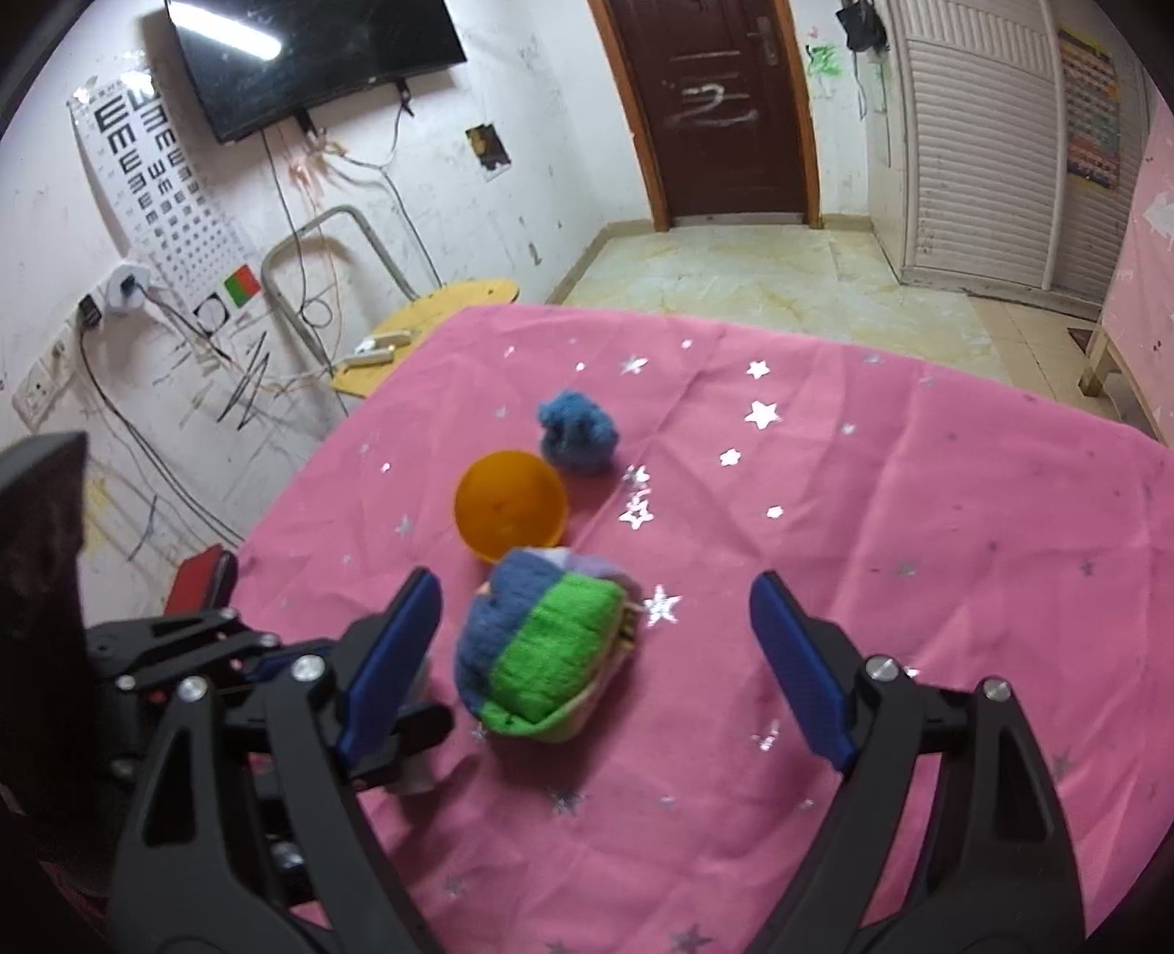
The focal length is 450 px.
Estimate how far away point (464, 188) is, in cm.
125.9
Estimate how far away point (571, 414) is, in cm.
17.3
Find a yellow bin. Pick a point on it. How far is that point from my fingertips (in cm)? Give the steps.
Where the fingertips would meet: at (599, 587), depth ≈ 12.9 cm
Yellow bin: at (511, 498), depth ≈ 16.3 cm
Ahead = object depth - fingertip depth = 16.3 - 12.9 = 3.4 cm
Right of the fingertips ≈ -3.2 cm
Down from the fingertips ≈ -2.3 cm
Distance = √(ahead² + right² + down²) = √(3.4² + (-3.2)² + (-2.3)²) = 5.2 cm
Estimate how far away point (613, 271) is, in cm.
200.9
